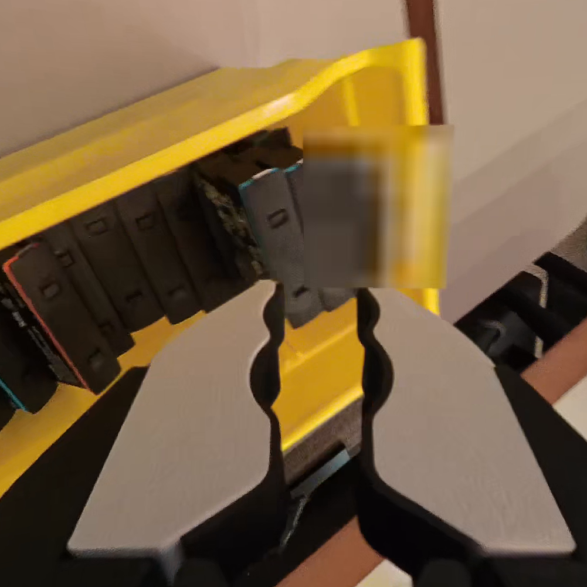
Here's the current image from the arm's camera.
<question>Can you estimate how far the spot at pixel (203, 411) is from the spot at pixel (224, 258)? (in cm)</question>
<answer>10.7 centimetres</answer>
<question>Which object, the spot at pixel (370, 314) or the spot at pixel (345, 43), has more distance to the camera?</question>
<answer>the spot at pixel (345, 43)</answer>
<question>what is distance of the spot at pixel (2, 353) to the camera
(in cm)</question>
<answer>16.0 centimetres</answer>
